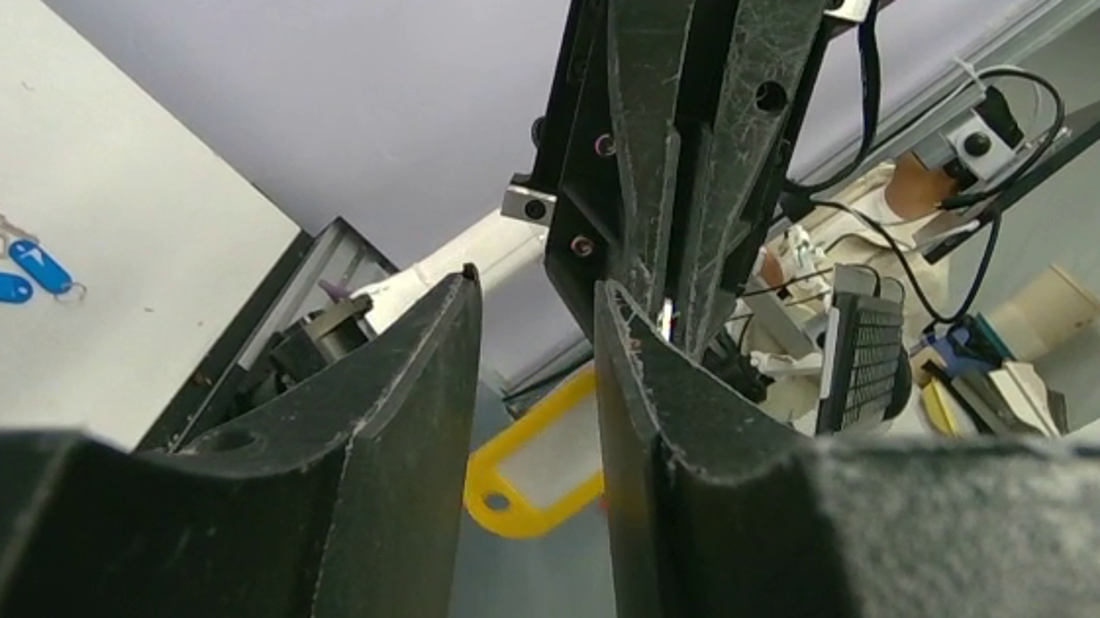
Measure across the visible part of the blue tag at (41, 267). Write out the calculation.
Physical size: about 4.9 cm
Edges: (15, 241), (65, 291)
Size in the image = sqrt((65 - 15)^2 + (291 - 241)^2) = 71 px
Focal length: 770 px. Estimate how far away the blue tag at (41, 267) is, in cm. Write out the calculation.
Depth = focal length * physical size / size in the image = 770 * 4.9 / 71 = 53.1 cm
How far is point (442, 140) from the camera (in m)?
0.81
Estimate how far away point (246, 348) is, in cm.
64.5
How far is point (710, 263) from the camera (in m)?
0.16
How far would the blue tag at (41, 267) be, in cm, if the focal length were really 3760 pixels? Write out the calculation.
Depth = focal length * physical size / size in the image = 3760 * 4.9 / 71 = 259.5 cm
